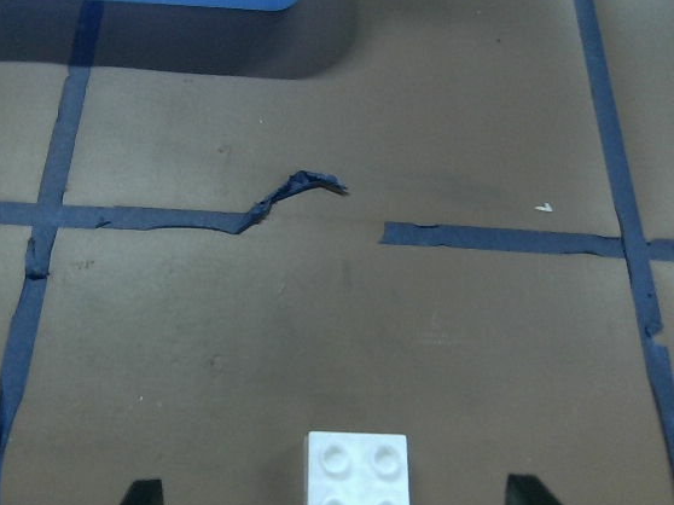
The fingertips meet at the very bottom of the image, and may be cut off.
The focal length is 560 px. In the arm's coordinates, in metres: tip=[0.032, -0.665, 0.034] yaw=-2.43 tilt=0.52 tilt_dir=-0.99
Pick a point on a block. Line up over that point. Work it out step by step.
Block: pixel (355, 493)
Going straight down, the gripper lands at: (325, 494)
Error right in the image ≈ 0.009 m
Error up in the image ≈ 0.000 m
Image right, in the arm's axes = (cos(yaw), sin(yaw)) = (cos(-2.43), sin(-2.43)) = (-0.757, -0.653)
Image up, in the arm's axes = (-sin(yaw), cos(yaw)) = (0.653, -0.757)
Move = error right * image right + error up * image up = 0.009 * (-0.757, -0.653) + 0.000 * (0.653, -0.757) = (-0.007, -0.006) m
New position = tip + move = (0.032, -0.665) + (-0.007, -0.006) = (0.025, -0.671) m
Distance to move = sqrt((-0.007)^2 + (-0.006)^2) = 0.009 m
Already lined up (within 0.02 m)? 0.009 < 0.02, so yes
